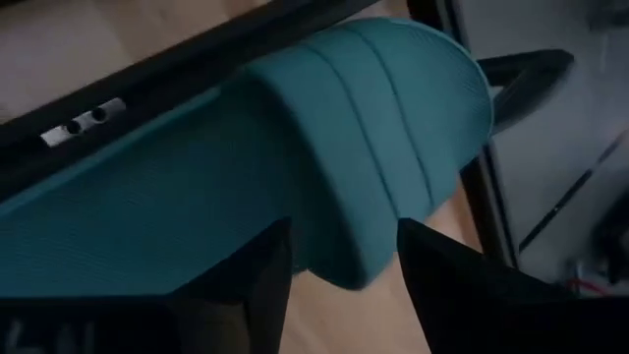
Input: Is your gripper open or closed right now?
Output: It is open, with a clear gap between its two fingers.
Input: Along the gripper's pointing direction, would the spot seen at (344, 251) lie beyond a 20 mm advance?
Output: no
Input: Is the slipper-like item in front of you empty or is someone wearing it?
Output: It is empty, with no foot in it.
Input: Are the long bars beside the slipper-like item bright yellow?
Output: No, the long bars beside it are black.
